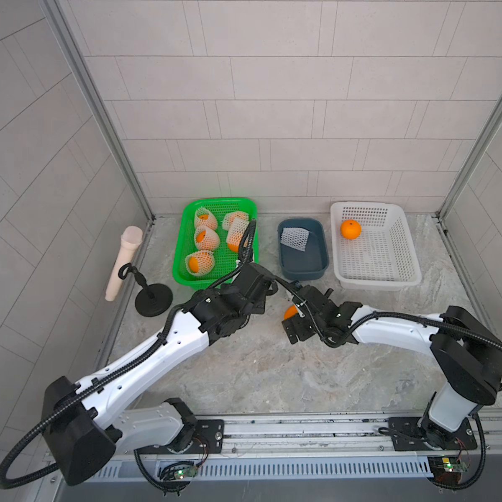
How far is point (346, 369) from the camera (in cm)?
85.0
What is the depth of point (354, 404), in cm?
79.5
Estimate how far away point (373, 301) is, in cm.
98.6
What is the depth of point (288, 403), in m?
0.80
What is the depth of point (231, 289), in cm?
56.8
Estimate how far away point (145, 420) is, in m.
0.54
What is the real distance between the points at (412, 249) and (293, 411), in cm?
60.1
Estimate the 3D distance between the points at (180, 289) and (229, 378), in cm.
33.2
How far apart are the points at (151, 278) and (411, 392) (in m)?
0.85
